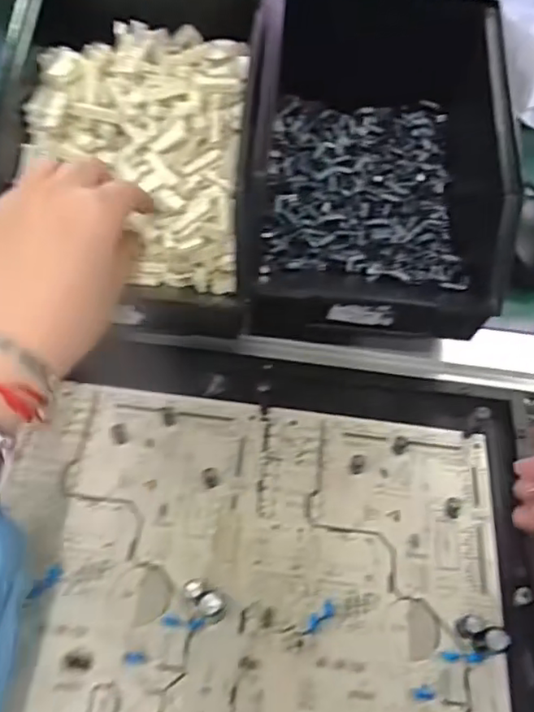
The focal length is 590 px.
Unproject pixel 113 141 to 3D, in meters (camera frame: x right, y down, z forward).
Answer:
(-0.101, -0.140, 0.387)

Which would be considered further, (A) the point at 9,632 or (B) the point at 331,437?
(B) the point at 331,437

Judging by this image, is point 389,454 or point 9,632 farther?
point 389,454

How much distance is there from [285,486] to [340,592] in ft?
0.218

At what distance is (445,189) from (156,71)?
225mm

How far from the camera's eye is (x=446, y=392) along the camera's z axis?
38.3 centimetres

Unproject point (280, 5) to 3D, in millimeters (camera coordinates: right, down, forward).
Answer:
(9, -226, 378)

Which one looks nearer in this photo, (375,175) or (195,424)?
(195,424)

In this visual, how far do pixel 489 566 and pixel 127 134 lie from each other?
0.349 m

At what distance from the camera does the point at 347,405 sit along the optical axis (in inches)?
14.92

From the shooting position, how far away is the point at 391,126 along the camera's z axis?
1.536ft

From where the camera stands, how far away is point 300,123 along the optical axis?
0.457m

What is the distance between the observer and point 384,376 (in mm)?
393

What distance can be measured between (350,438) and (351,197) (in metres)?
0.188

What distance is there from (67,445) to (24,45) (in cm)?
24.5

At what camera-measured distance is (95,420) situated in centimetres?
36.4

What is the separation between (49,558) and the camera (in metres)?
0.317

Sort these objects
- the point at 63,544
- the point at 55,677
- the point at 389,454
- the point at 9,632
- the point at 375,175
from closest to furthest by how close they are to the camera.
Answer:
the point at 9,632 → the point at 55,677 → the point at 63,544 → the point at 389,454 → the point at 375,175

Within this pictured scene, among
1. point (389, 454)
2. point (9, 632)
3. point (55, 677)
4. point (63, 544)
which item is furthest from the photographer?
point (389, 454)

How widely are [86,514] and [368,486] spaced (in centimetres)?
16.5

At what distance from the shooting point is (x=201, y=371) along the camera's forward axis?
0.390m

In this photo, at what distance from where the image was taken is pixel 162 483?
34.6 centimetres

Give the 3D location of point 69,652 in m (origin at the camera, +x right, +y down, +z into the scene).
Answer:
(-0.098, 0.147, 0.293)
